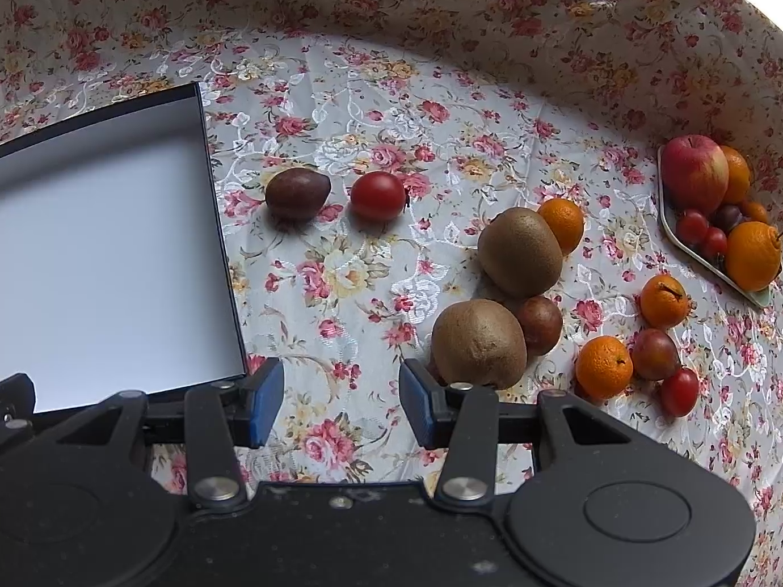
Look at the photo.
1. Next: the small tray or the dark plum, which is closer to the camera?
the dark plum
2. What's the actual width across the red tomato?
0.037 metres
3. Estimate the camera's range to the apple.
0.275 metres
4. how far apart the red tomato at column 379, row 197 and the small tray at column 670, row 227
0.283 metres
